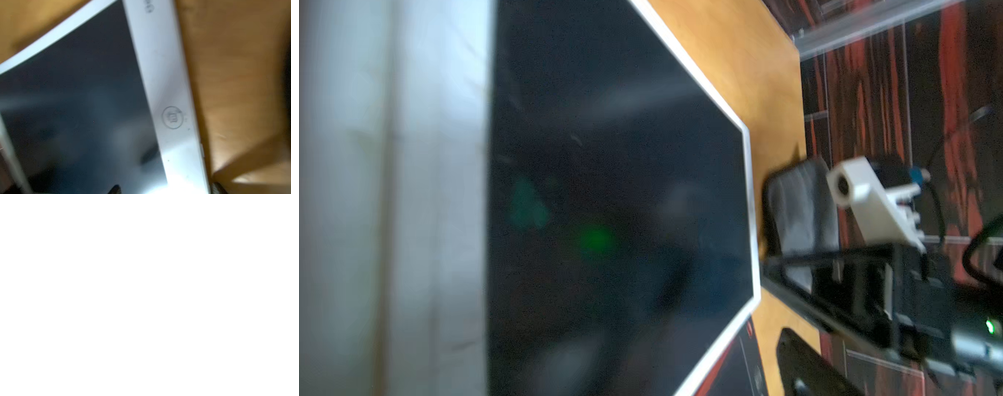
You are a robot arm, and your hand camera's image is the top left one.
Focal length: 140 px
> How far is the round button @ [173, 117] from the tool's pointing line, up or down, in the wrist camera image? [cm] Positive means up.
4.6
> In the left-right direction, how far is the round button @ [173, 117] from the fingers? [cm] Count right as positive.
0.8
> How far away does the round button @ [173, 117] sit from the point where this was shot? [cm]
8.9
